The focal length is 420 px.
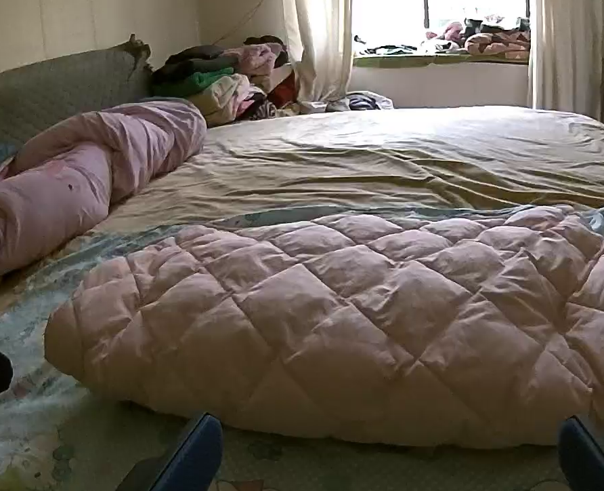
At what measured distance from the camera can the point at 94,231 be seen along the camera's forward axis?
3.208ft

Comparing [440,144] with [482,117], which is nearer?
[440,144]

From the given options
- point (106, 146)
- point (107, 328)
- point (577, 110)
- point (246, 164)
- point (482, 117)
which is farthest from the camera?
point (577, 110)

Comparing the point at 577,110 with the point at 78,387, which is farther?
the point at 577,110

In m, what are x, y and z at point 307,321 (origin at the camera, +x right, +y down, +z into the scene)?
(0.004, 0.055, 0.300)

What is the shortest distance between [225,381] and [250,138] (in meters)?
1.414

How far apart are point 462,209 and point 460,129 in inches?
27.23

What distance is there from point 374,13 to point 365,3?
0.119 meters

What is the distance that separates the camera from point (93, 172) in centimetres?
100.2

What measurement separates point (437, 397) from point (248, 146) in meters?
1.319

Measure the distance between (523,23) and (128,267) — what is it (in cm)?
300.3

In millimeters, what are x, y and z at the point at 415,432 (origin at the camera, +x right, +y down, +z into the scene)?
(74, 126, 253)

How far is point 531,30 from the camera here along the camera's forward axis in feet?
7.495

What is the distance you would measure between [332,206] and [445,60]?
241.0 cm

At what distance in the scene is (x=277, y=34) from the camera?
108.24 inches

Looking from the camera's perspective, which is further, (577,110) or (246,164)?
(577,110)

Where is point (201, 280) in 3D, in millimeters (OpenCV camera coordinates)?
(-92, 29, 369)

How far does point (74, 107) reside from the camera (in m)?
1.665

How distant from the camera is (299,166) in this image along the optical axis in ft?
3.575

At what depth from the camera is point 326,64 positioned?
8.610 feet

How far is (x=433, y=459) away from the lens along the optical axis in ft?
0.858

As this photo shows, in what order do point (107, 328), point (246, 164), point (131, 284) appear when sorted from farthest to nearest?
point (246, 164) > point (131, 284) > point (107, 328)

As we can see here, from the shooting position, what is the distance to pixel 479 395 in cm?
23.7
